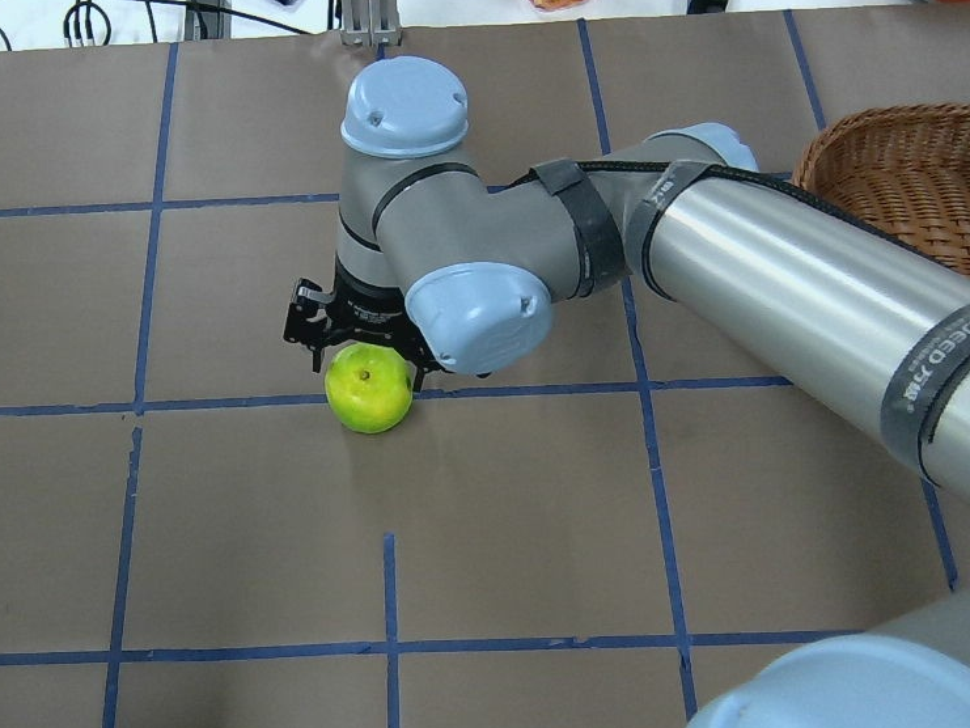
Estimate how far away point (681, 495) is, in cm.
82.9
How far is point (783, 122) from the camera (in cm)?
99.2
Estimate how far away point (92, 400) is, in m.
0.90
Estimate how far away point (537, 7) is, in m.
1.18
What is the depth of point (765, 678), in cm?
24.0
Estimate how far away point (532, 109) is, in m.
1.02
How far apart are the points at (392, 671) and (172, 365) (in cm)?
36.7
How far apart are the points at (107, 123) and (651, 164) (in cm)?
71.5
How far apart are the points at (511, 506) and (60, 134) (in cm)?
66.0
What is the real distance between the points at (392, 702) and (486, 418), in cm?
27.4
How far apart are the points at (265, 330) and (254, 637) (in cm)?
30.4
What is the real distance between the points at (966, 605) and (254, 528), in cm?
65.6
